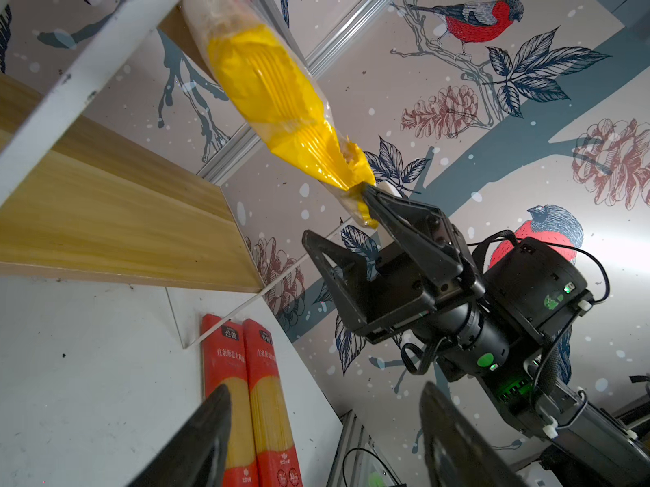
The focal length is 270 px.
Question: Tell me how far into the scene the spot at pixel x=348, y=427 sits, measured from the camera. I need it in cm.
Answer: 65.4 cm, roughly.

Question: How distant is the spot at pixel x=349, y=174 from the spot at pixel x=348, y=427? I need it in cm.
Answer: About 67.6 cm, straight-line.

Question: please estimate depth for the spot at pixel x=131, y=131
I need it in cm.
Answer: 56.7 cm, roughly.

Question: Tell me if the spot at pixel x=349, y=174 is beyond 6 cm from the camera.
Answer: yes

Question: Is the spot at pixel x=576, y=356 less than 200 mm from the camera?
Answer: no

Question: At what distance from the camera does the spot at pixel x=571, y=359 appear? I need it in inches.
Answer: Estimated at 23.2 in.

